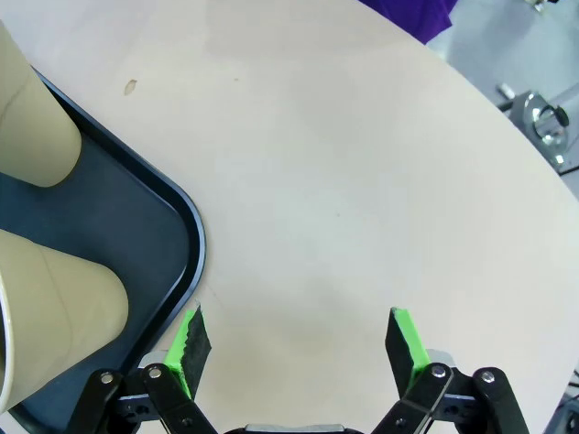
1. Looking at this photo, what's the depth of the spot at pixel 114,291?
0.204 m
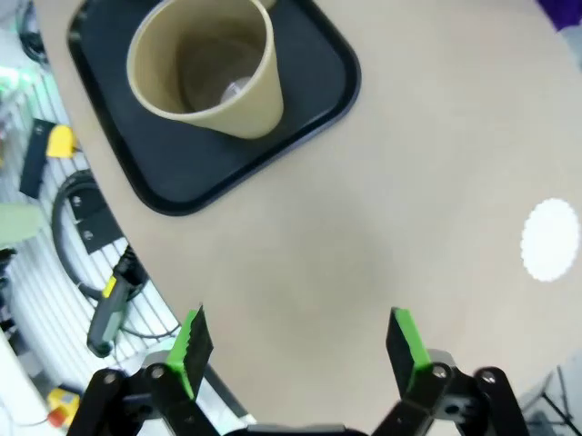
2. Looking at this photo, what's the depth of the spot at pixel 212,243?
0.332 m
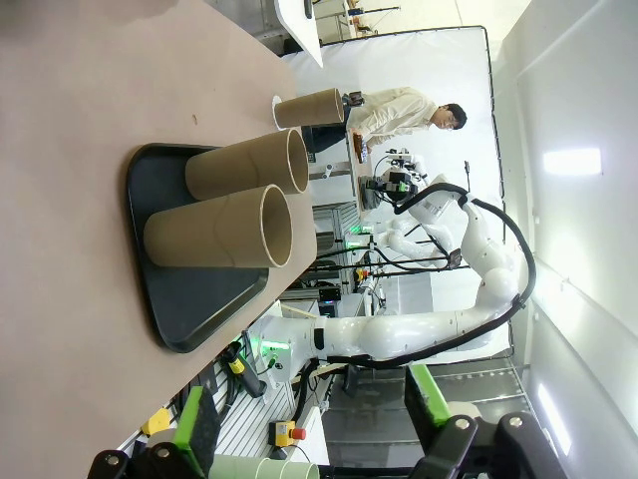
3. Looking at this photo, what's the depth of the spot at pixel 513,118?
3.468 m
